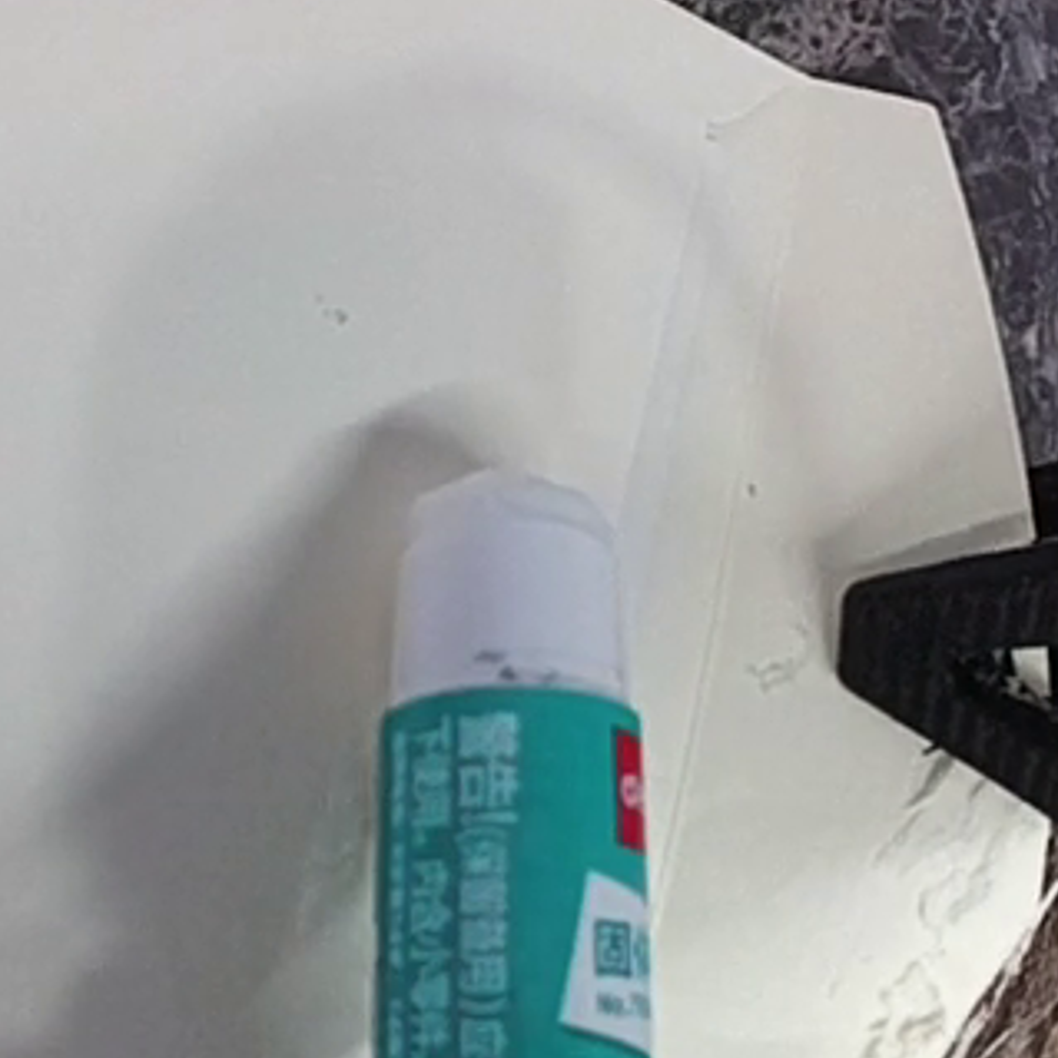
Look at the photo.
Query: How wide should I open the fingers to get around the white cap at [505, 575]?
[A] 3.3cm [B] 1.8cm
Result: B
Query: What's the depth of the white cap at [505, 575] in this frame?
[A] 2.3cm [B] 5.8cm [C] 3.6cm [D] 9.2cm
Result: D
